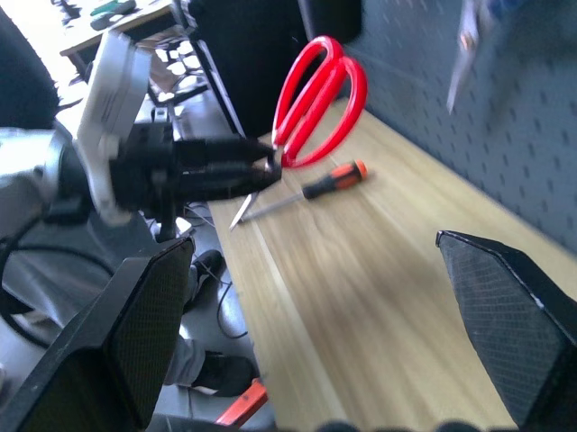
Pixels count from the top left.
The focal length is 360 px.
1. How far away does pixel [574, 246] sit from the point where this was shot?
Somewhere near 297 mm.
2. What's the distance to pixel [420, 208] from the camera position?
Approximately 391 mm.
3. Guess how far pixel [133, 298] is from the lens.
Estimated at 68 mm.
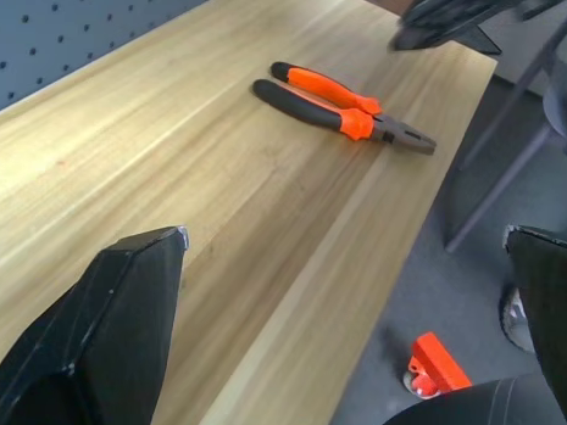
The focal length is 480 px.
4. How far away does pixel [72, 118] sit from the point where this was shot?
Somewhere near 346 mm.
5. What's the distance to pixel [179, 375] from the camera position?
Approximately 244 mm.
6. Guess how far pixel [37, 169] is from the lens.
Estimated at 310 mm.
